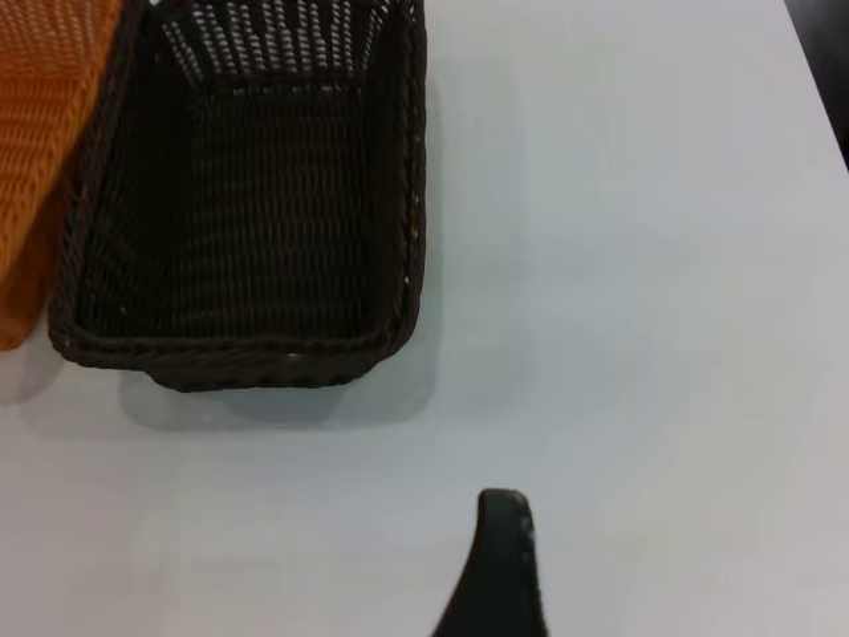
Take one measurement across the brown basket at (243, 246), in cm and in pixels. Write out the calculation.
True size: about 20.5 cm
Edge pixels: (76, 195), (422, 195)
Size in the image = 422 - 76 = 346 px
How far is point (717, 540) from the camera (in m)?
0.46
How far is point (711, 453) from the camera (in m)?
0.48
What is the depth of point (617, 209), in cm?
56.1
